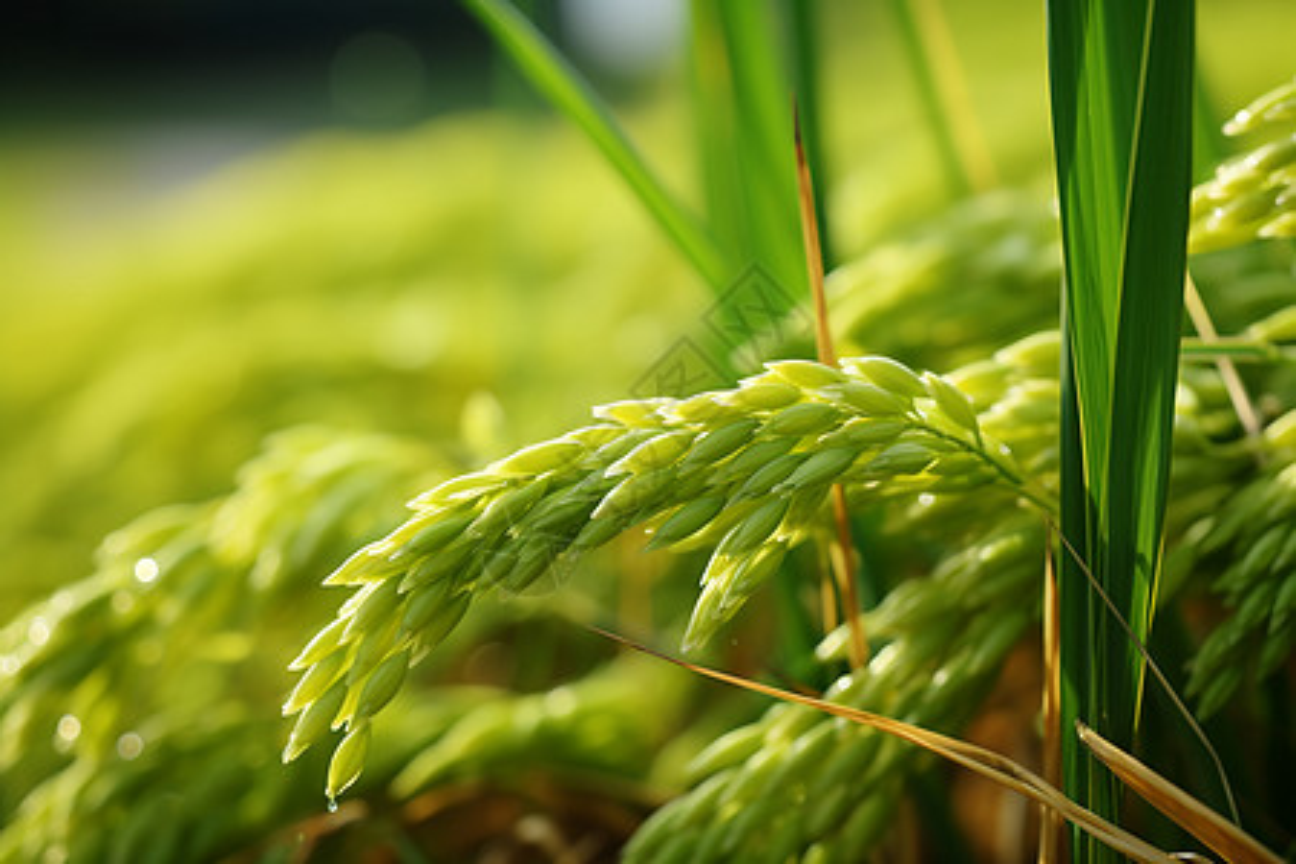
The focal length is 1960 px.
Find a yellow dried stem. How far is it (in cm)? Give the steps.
Pixel: (828, 358)
Edge pixels: (793, 105), (856, 663)
Apparent span = √((856 − 793)² + (663 − 105)²) = 562 px
Real span ≈ 9.0 cm
Distance from the camera = focal length × real span / apparent span = 1960 × 9.0 / 562 = 31.4 cm
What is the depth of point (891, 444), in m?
0.272
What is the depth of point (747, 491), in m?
0.262
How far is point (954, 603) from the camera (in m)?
0.299
